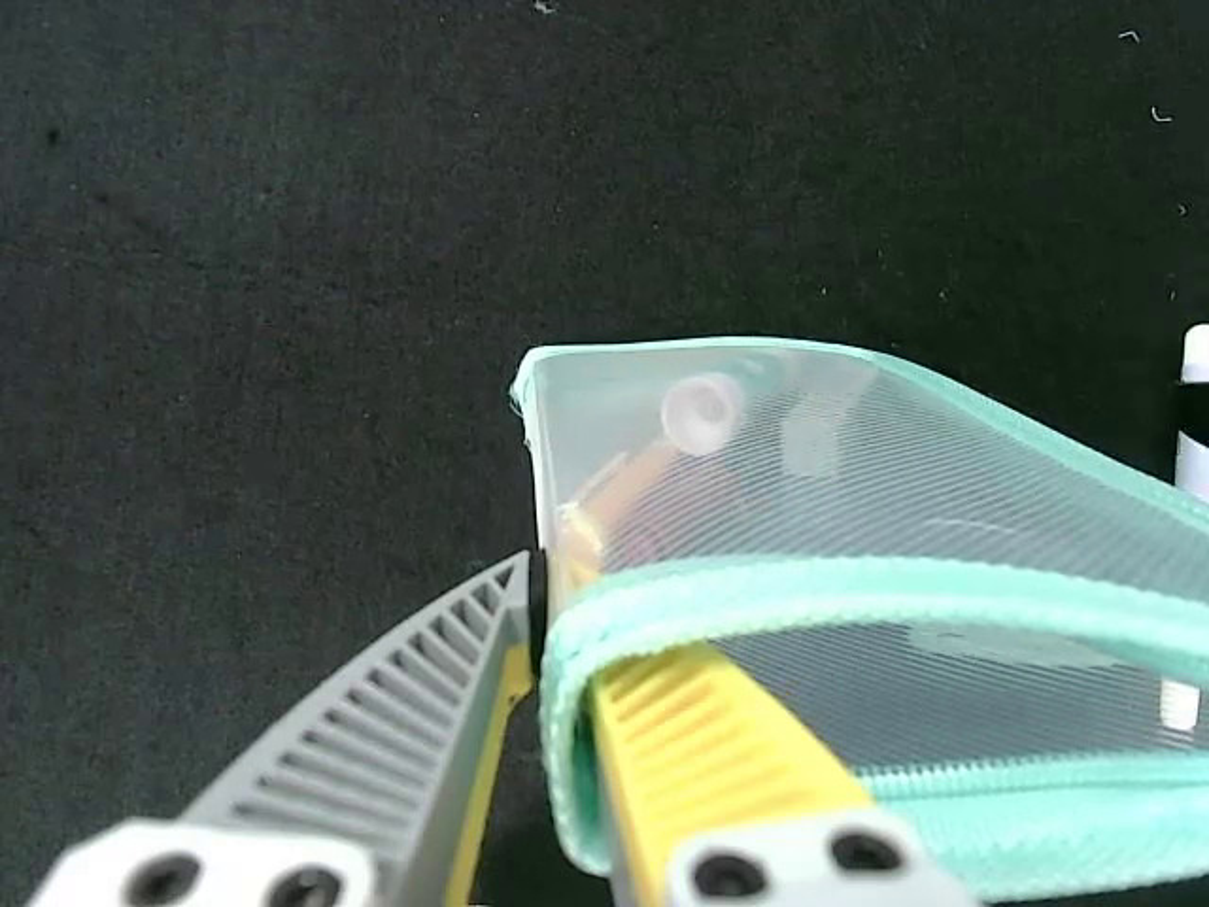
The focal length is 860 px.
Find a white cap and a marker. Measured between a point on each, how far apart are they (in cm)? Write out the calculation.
White cap: pixel (1194, 373), depth ≈ 30.7 cm
Marker: pixel (1194, 420), depth ≈ 30.5 cm
Difference in the image plane ≈ 1.7 cm
Depth difference = 30.7 - 30.5 = 0.2 cm
Distance = √(difference in the image plane² + depth difference²) = √(1.7² + 0.2²) = 1.7 cm
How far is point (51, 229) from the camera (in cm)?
27.9
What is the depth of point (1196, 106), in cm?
31.3
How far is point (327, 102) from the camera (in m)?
0.286
